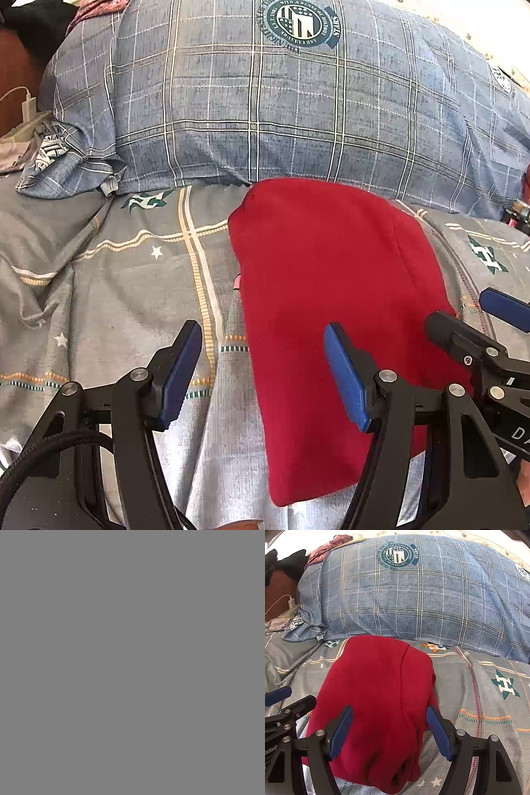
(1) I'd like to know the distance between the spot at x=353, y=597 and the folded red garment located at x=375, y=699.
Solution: around 416mm
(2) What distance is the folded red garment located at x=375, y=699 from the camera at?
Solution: around 164mm
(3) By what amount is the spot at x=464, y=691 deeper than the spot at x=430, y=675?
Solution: around 36mm
